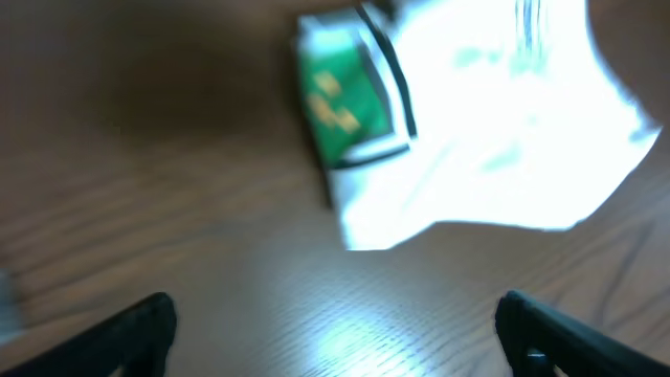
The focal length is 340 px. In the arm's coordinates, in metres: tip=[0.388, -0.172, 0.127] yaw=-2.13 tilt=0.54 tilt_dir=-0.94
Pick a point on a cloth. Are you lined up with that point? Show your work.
Cloth: pixel (513, 137)
Where the gripper would land: (292, 245)
Offset right in the picture ≈ 0.173 m
Offset up in the picture ≈ 0.081 m
Picture right, in the arm's axes = (cos(yaw), sin(yaw)) = (cos(-2.13), sin(-2.13)) = (-0.531, -0.848)
Picture up, in the arm's axes = (-sin(yaw), cos(yaw)) = (0.848, -0.531)
Move = offset right * picture right + offset up * picture up = 0.173 * (-0.531, -0.848) + 0.081 * (0.848, -0.531) = (-0.023, -0.190) m
Target = tip + move = (0.388, -0.172) + (-0.023, -0.190) = (0.365, -0.362) m
Distance to move = sqrt((-0.023)^2 + (-0.190)^2) = 0.191 m
Lined up (within 0.02 m)? 0.191 >= 0.02, so no
